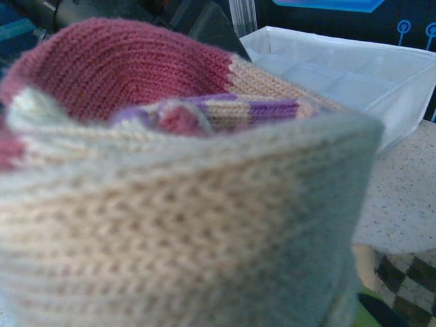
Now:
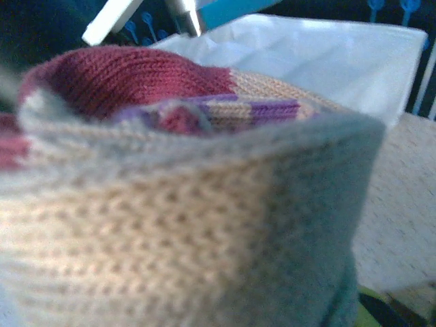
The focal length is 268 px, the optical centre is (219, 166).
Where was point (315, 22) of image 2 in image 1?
[348, 40]
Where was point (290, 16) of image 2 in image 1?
[324, 34]
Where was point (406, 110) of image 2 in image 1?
[425, 118]
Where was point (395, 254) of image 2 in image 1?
[416, 229]
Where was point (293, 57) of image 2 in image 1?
[330, 70]
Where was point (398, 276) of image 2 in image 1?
[419, 244]
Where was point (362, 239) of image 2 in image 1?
[388, 218]
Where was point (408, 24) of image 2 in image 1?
[430, 49]
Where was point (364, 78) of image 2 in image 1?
[394, 90]
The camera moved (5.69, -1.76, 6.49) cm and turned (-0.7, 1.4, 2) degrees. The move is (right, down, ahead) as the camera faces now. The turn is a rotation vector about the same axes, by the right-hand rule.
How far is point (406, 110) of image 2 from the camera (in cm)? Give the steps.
In image 1: (425, 118)
Lens distortion: small
With the camera's turn undone = (425, 118) rotated by (0.7, -1.4, -2) degrees = (413, 109)
Disparity in x = 413 - 406 = 7 px, too small to triangulate
Depth ≈ 33.6 cm
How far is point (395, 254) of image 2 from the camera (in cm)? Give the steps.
In image 1: (416, 229)
Lens distortion: small
With the camera's turn undone = (416, 229) rotated by (0.7, -1.4, -2) degrees = (408, 218)
Disparity in y = 218 - 254 = -36 px
Pixels from centre = 218 - 166 = 52 px
Depth = (focal length * move down - pixels from centre * move ahead) / disparity = (268 * (-1.76) - 52 * 6.49) / (-36) = (-471.68 - 337.48) / (-36) = -809.16 / (-36) = 22.5 cm
